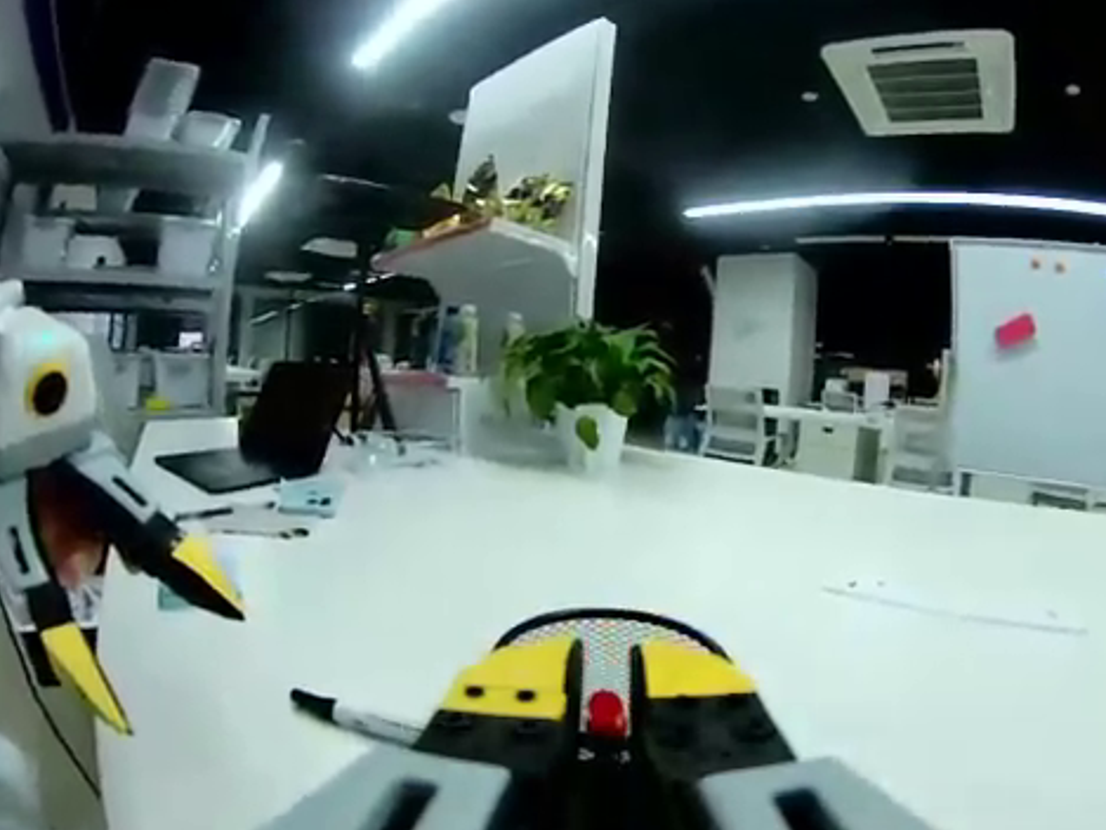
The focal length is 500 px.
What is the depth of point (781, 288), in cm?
531.4
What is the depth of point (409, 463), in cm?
91.9
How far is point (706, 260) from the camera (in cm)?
576.2
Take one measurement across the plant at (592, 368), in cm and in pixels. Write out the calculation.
True span ≈ 35.4 cm
Opposite edges: (505, 371), (670, 367)
Span in the image = √((670 - 505)² + (371 - 367)²) = 165 px
